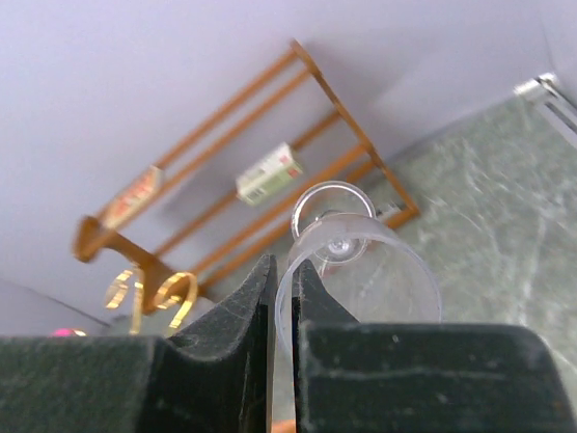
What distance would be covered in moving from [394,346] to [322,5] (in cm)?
65.5

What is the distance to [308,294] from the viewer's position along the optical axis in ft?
0.347

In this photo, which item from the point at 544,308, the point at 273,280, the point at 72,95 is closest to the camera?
the point at 273,280

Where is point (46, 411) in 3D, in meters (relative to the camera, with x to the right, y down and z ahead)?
(-0.018, 0.015, 0.031)

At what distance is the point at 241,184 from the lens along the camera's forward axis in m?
0.709

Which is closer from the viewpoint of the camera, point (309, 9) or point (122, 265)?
point (309, 9)

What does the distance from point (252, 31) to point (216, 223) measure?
361 millimetres

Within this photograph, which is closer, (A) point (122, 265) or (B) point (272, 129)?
(B) point (272, 129)

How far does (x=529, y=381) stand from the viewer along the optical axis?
0.102 feet

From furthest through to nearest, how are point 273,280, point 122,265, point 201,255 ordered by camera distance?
1. point 122,265
2. point 201,255
3. point 273,280

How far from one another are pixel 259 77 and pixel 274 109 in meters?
0.068

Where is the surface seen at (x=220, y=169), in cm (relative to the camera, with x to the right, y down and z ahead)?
(-12.9, -8.9, 78.7)

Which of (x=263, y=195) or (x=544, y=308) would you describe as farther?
(x=263, y=195)

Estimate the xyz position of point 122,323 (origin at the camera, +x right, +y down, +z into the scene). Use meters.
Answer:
(-0.432, 0.279, 1.077)

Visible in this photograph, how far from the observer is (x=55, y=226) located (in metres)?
0.870

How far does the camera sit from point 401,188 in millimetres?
686

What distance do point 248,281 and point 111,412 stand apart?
0.087 m

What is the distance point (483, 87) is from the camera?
0.713m

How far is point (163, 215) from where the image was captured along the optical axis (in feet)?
2.800

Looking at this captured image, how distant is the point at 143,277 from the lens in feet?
2.541

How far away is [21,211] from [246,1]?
614 mm

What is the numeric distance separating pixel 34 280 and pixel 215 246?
1.580 feet

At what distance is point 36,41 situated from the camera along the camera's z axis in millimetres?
613
